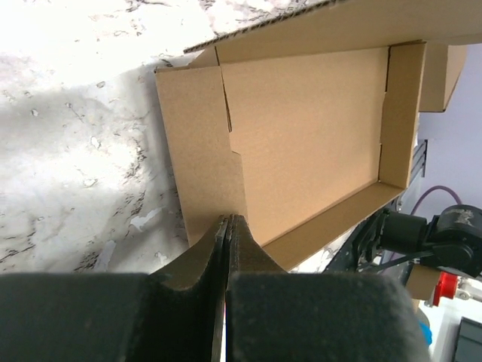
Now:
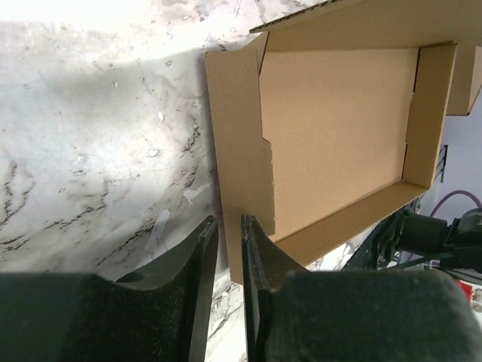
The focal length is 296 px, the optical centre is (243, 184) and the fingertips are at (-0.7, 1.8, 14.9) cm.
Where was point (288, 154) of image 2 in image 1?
[251, 169]
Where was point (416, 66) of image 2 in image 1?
[387, 65]
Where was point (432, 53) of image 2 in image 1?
[402, 51]
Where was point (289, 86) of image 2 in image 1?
[247, 98]
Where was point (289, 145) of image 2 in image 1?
[251, 159]
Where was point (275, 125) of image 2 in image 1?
[235, 139]
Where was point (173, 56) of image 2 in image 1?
[106, 76]
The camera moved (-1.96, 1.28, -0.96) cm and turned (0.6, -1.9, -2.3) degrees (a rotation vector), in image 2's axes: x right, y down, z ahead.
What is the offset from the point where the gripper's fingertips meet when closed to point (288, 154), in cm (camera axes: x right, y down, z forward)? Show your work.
In image 1: (251, 169)
Lens distortion: small
With the camera's turn undone = (251, 169) rotated by (-0.6, 1.9, 2.3) degrees = (261, 173)
Parallax in x = 261 - 288 = -27 px
Pixels from centre = 261 - 243 = 18 px
Depth = (focal length * move right - pixels from centre * move ahead) / parallax = (296 * (-1.96) - 18 * (-0.96)) / (-27) = (-580.16 - (-17.28)) / (-27) = -562.88 / (-27) = 20.8 cm
Right of the camera = (x - centre x) * depth / focal length = (288 - 243) * 20.8 / 296 = 3.2 cm
Down from the camera = (y - centre y) * depth / focal length = (154 - 184) * 20.8 / 296 = -2.1 cm
Offset = (right, down, depth) - fingertips = (3.2, -2.1, 20.8) - (-0.7, 1.8, 14.9) = (3.9, -3.9, 5.9) cm
Between the fingers? no
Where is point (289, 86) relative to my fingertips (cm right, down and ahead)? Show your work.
In image 1: (247, 98)
Lens distortion: small
With the camera's turn undone = (247, 98) rotated by (-0.6, 1.9, 2.3) degrees = (260, 102)
Parallax in x = 260 - 289 = -29 px
Pixels from centre = 260 - 243 = 17 px
Depth = (focal length * move right - pixels from centre * move ahead) / parallax = (296 * (-1.96) - 17 * (-0.96)) / (-29) = (-580.16 - (-16.32)) / (-29) = -563.84 / (-29) = 19.4 cm
Right of the camera = (x - centre x) * depth / focal length = (289 - 243) * 19.4 / 296 = 3.0 cm
Down from the camera = (y - centre y) * depth / focal length = (86 - 184) * 19.4 / 296 = -6.4 cm
Offset = (right, down, depth) - fingertips = (3.0, -6.4, 19.4) - (-0.7, 1.8, 14.9) = (3.7, -8.2, 4.5) cm
Between the fingers? no
